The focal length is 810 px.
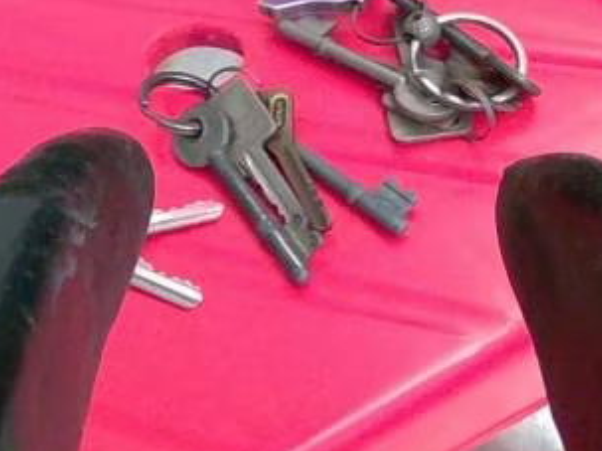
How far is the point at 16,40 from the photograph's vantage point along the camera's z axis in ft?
0.895

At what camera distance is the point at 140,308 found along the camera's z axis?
0.216m

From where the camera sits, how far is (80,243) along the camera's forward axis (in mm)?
73

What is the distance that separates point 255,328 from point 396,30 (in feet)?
0.361

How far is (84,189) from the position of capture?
79mm

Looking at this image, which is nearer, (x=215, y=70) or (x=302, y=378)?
(x=302, y=378)

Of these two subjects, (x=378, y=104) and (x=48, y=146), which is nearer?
(x=48, y=146)

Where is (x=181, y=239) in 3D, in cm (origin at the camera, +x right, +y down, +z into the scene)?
(-3.4, 0.4, 22.6)

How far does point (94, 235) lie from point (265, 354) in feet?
0.439

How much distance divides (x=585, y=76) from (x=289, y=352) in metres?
0.125

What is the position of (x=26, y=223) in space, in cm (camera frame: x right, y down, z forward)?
(-2.4, 0.0, 6.9)

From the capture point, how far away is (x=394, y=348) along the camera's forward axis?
0.680 feet

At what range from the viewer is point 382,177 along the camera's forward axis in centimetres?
23.3

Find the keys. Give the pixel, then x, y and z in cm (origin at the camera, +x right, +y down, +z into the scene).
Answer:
(277, 167), at (-0.7, -1.7, 22.6)

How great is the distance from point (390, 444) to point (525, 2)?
0.483 feet

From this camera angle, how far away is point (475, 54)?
9.54 inches

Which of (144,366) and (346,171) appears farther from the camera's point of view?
(346,171)

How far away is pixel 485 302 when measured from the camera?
213mm
